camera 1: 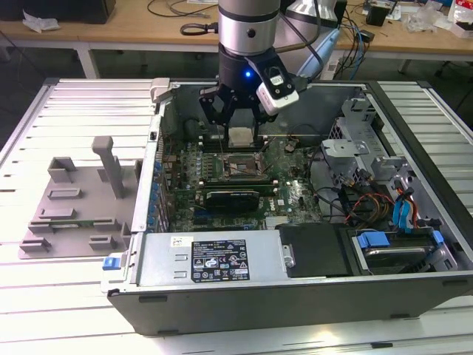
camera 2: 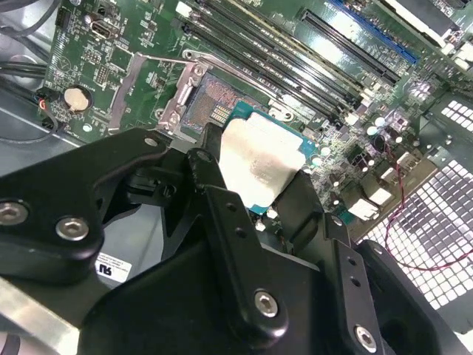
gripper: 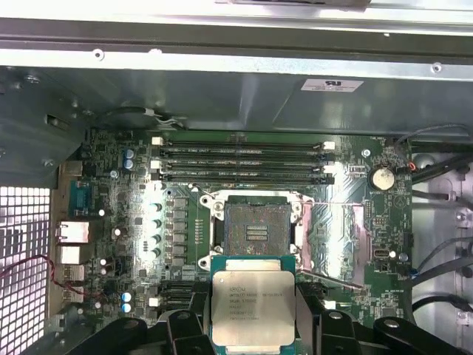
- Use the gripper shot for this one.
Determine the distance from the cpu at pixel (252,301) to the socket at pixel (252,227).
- Best guess: 4.6in.
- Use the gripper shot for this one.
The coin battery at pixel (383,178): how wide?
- It measures about 0.9in.
